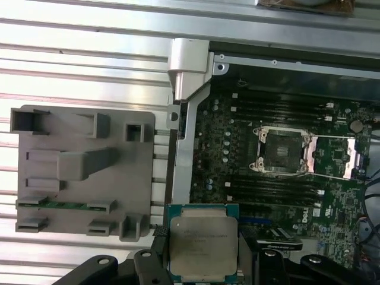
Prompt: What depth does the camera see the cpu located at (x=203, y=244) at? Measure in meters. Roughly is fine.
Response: 0.15

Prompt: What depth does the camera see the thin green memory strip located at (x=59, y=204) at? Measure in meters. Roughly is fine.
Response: 0.38

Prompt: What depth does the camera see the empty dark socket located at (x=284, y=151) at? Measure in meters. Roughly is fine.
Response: 0.37

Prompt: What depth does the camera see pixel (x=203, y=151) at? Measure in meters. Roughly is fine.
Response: 0.37

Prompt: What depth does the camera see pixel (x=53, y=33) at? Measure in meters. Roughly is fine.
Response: 0.38

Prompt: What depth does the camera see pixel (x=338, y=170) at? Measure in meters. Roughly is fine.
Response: 0.38

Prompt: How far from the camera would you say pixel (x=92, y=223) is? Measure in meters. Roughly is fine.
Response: 0.38

